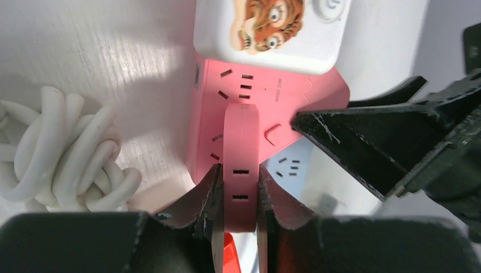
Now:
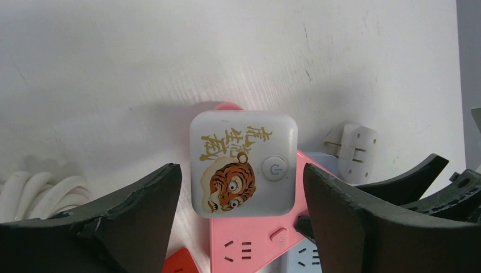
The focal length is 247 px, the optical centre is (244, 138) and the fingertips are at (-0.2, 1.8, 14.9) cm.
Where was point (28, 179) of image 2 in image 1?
[64, 98]
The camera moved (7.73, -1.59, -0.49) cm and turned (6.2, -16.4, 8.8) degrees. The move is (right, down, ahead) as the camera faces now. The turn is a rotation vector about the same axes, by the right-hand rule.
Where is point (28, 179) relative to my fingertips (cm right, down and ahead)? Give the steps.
Same point in image 1: (64, 98)
Lens distortion: small
Without the rotation = (64, 98) rotated by (-6.2, 16.4, -8.8) degrees = (155, 148)
Disparity in x = 155 - 28 = 127 px
Pixels from centre = 155 - 244 = -89 px
Depth = (focal length · move right - pixels from centre · move ahead) / disparity = (247 · 7.73 - (-89) · (-0.49)) / 127 = (1909.31 - 43.61) / 127 = 1865.7 / 127 = 14.7 cm
Right of the camera ≈ -13.0 cm
Down from the camera ≈ 2.4 cm
From the fingertips = (right, down, depth) - fingertips = (-13.0, 2.4, 14.7) - (-0.2, 1.8, 14.9) = (-12.8, 0.6, -0.2) cm
Is that point where the fingertips would close? no
